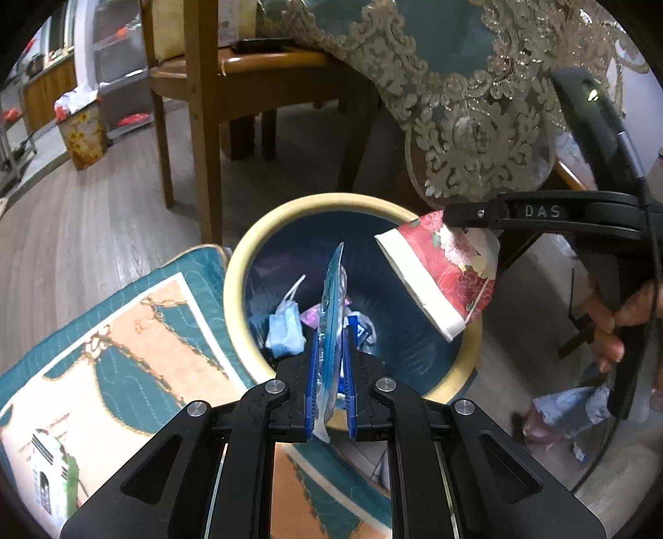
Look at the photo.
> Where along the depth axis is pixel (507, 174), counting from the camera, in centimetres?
23.5
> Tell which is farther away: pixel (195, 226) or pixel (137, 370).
pixel (195, 226)
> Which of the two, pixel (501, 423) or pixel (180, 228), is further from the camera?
pixel (180, 228)
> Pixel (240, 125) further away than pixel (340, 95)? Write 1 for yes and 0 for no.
1
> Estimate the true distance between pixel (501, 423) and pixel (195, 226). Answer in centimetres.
88.2
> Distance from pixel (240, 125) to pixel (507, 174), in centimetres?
75.4
